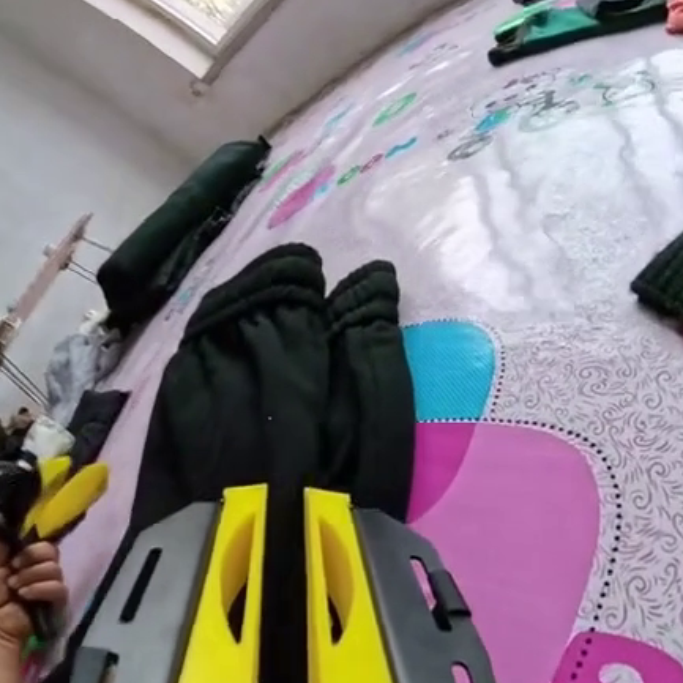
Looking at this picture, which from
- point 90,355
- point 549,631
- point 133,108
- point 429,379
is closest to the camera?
point 549,631

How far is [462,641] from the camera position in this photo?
0.07 metres

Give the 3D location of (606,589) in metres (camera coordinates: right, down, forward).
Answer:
(0.101, 0.080, 0.130)

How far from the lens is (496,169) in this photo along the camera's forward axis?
1.332 feet

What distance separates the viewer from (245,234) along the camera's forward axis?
1.00 m

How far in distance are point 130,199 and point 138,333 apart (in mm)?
1711

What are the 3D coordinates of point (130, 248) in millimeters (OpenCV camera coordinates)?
(-604, -306, 1242)

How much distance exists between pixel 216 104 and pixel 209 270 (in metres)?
1.95

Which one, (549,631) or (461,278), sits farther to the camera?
(461,278)

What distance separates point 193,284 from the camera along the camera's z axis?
108.7 centimetres

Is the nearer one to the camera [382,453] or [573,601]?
[573,601]

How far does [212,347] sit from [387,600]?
33.5cm

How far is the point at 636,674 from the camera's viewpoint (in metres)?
0.10

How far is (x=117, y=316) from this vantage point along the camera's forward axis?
4.602 ft

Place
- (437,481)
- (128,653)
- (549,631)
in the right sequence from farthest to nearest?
1. (437,481)
2. (549,631)
3. (128,653)

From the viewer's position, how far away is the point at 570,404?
198 millimetres

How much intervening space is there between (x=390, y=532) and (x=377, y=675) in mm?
37

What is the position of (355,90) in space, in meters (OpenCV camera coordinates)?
(0.072, -0.869, 1.472)

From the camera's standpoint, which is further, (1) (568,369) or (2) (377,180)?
(2) (377,180)

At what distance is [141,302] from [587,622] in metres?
1.38

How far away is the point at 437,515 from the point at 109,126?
126.61 inches

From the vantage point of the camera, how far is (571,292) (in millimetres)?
244

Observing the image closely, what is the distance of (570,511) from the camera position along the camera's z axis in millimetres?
161
